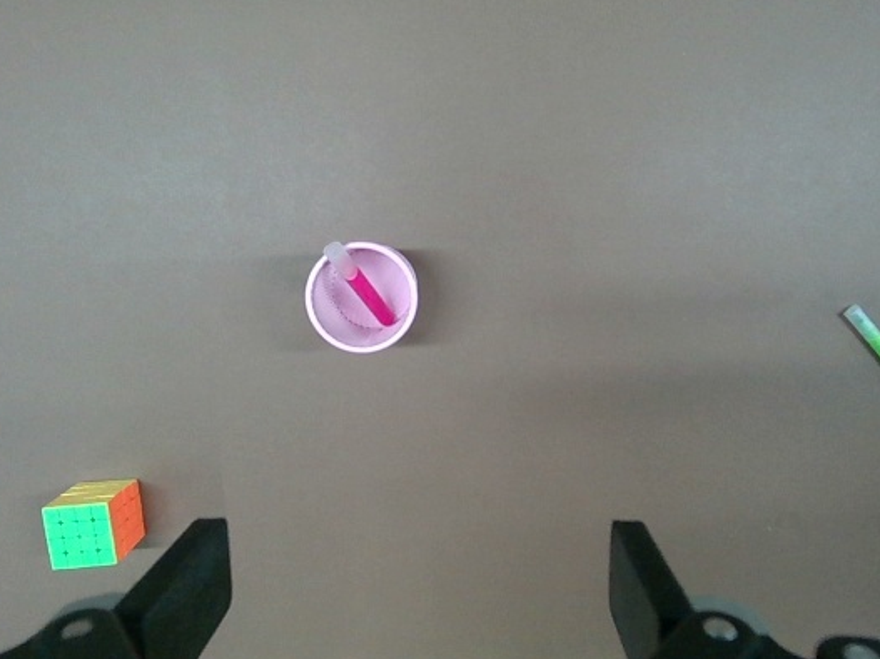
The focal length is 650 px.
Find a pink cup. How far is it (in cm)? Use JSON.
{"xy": [398, 334], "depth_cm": 52.7}
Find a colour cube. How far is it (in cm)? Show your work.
Location: (92, 523)
Edge pixels: (88, 483), (100, 566)
Span in the image = sqrt((100 - 88)^2 + (566 - 483)^2) = 84 px
Actual span ≈ 7.9 cm
Distance = focal length * actual span / span in the image = 650 * 7.9 / 84 = 61.1 cm
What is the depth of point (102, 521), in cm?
57.8
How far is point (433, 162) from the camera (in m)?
0.61
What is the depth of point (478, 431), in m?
0.64
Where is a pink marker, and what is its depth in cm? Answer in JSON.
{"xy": [371, 297], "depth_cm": 56.7}
